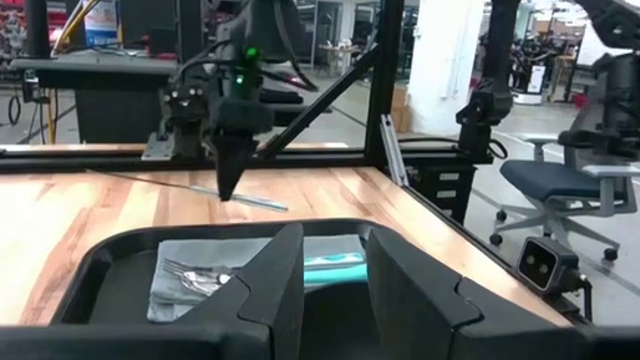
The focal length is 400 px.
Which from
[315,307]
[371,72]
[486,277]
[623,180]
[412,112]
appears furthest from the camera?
[412,112]

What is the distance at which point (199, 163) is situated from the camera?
71.7 centimetres

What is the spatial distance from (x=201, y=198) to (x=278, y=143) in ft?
0.720

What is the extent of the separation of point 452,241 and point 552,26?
545.5 cm

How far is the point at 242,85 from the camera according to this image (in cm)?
40.0

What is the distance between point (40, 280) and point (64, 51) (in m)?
0.933

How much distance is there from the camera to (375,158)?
0.809m

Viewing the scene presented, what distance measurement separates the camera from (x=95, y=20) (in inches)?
47.09

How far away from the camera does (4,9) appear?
3.952m

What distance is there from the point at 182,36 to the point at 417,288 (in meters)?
0.658

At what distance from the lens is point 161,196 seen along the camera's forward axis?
60.1 centimetres

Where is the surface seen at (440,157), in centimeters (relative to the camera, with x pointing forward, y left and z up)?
(84.5, -24.7, 4.7)

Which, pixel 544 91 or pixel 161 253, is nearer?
pixel 161 253

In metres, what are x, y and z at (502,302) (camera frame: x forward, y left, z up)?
(0.067, -0.030, -0.020)

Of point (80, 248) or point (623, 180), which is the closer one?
point (80, 248)

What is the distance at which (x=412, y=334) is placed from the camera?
7.6 centimetres

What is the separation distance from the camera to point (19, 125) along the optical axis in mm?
3395

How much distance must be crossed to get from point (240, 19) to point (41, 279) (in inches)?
13.08

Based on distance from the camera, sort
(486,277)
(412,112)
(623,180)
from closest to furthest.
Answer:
(486,277) < (623,180) < (412,112)

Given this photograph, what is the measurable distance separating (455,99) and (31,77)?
3.739 m

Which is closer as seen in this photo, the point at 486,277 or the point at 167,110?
the point at 486,277

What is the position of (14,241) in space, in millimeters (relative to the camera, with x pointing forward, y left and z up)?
(449, 356, -71)

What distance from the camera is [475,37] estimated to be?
150.22 inches
